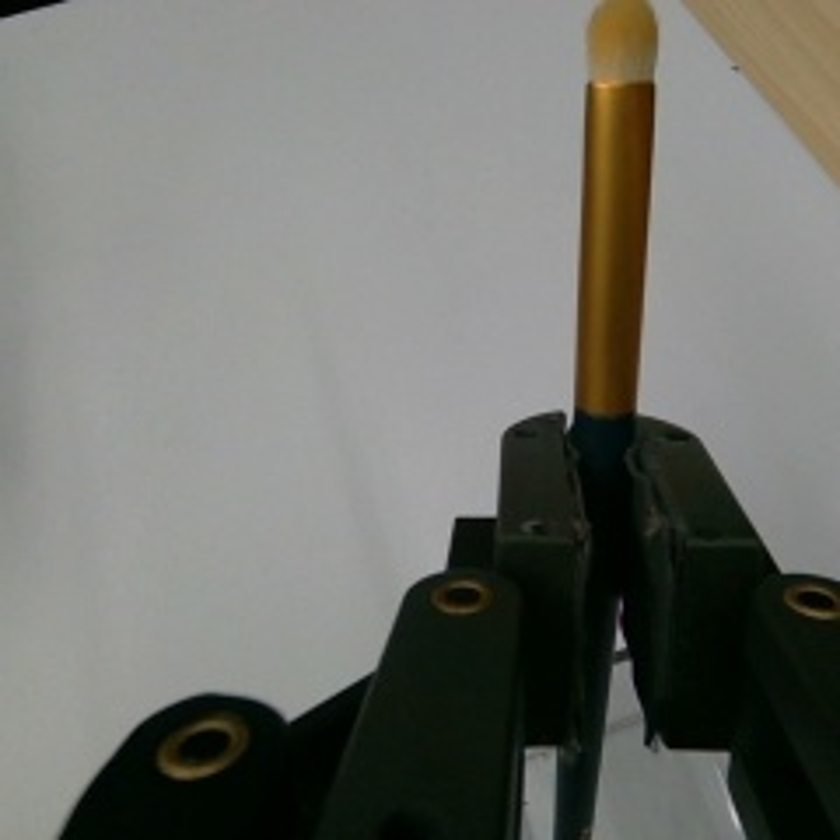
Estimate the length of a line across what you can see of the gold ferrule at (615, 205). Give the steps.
Real span ≈ 3.8 cm
Opposite edges: (606, 415), (621, 86)
Span in the image = sqrt((621 - 606)^2 + (415 - 86)^2) = 329 px
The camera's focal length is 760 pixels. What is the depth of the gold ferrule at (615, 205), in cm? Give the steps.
Distance = focal length * real span / span in the image = 760 * 3.8 / 329 = 8.8 cm
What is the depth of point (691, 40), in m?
0.353
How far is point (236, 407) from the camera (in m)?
0.275
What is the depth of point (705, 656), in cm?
7.4
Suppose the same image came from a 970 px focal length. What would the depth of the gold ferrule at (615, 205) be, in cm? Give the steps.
Distance = focal length * real span / span in the image = 970 * 3.8 / 329 = 11.2 cm
